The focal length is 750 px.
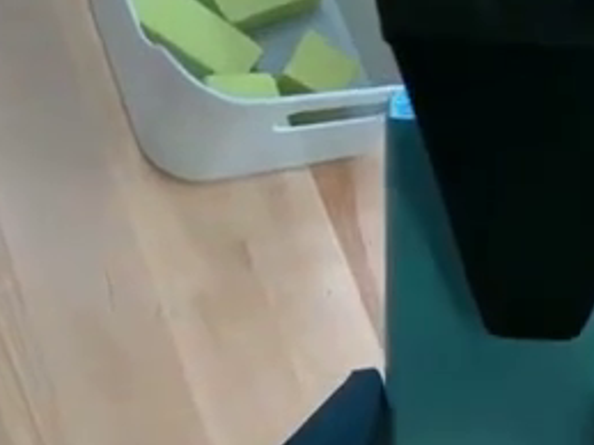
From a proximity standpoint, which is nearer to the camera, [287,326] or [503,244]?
[503,244]

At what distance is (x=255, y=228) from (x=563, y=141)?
279 mm

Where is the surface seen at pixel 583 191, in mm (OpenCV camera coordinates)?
(29, -3, 72)

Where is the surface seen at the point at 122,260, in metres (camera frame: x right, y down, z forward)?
(-0.069, 0.016, 0.316)

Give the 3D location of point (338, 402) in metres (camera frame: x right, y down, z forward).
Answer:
(0.005, 0.023, 0.094)

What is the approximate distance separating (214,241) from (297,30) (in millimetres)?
121

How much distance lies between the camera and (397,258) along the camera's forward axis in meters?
0.087

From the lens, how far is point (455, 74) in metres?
0.066

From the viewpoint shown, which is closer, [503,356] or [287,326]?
[503,356]

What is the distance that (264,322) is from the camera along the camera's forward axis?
0.327 meters

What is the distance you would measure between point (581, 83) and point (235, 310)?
0.270m

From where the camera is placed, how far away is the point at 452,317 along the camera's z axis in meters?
0.088

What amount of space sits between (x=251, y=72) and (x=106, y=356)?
145 mm

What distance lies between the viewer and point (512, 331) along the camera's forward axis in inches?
3.39

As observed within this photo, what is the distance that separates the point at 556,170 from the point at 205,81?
0.275 m

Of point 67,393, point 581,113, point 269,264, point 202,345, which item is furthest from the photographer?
point 269,264

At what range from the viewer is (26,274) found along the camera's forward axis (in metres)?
0.300

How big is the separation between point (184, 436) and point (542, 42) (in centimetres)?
26.1

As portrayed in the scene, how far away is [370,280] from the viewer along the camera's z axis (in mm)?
354

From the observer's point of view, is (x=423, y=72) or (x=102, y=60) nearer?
(x=423, y=72)

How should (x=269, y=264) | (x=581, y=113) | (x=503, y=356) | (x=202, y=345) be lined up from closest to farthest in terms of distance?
(x=581, y=113), (x=503, y=356), (x=202, y=345), (x=269, y=264)

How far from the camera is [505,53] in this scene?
0.209 ft

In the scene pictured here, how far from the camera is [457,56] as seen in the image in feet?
0.213
